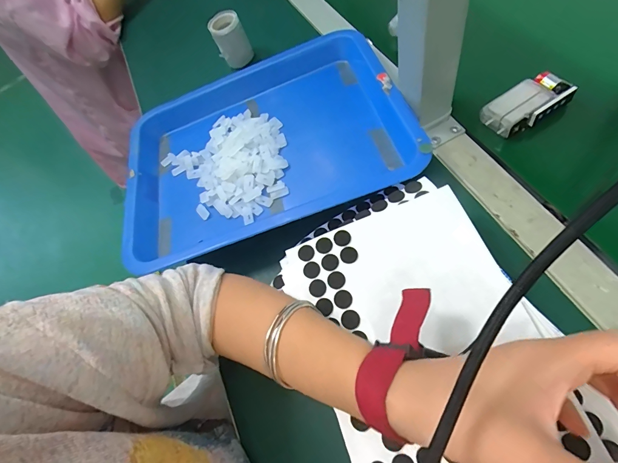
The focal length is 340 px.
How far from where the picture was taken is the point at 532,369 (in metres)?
0.149

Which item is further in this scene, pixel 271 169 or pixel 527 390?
pixel 271 169

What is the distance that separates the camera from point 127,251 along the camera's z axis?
1.210ft

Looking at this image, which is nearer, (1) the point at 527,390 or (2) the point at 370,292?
(1) the point at 527,390

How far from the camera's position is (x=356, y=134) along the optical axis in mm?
387

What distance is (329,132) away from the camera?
1.292 ft

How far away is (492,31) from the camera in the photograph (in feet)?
1.892

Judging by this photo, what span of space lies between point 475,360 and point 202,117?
1.472 feet

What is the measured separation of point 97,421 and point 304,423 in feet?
0.509

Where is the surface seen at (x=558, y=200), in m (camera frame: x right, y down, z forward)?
(0.477, -0.060, 0.642)

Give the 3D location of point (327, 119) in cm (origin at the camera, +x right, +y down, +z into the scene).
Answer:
(2.2, -13.6, 40.7)

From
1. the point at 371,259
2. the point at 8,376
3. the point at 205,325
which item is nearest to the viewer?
the point at 8,376

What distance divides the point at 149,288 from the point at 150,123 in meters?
0.297

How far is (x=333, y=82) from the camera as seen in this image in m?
0.447

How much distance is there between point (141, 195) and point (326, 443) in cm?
33.4

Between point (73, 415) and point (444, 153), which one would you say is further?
point (444, 153)

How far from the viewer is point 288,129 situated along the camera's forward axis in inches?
16.37

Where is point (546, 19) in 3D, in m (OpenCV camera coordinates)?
(0.396, -0.354, 0.561)

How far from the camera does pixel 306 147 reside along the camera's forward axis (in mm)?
390

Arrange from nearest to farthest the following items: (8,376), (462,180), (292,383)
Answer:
(8,376) → (292,383) → (462,180)

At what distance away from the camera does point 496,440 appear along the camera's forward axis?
13.4 cm

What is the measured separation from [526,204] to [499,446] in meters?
0.240

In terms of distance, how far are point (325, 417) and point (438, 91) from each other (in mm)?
319
